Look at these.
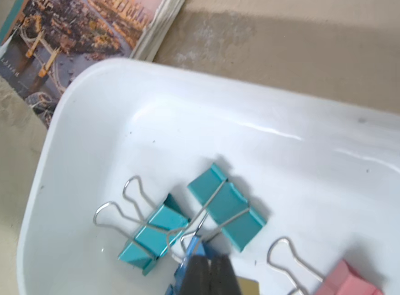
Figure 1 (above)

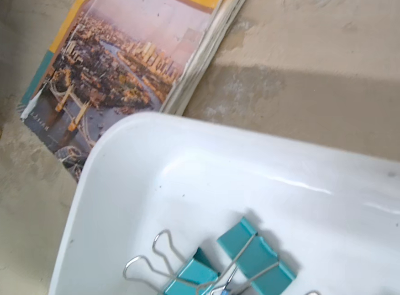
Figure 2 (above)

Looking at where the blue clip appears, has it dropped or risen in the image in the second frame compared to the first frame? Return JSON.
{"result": "dropped"}
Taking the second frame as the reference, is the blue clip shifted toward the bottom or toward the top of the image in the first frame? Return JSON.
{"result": "toward the top"}
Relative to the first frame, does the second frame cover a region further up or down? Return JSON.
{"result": "up"}
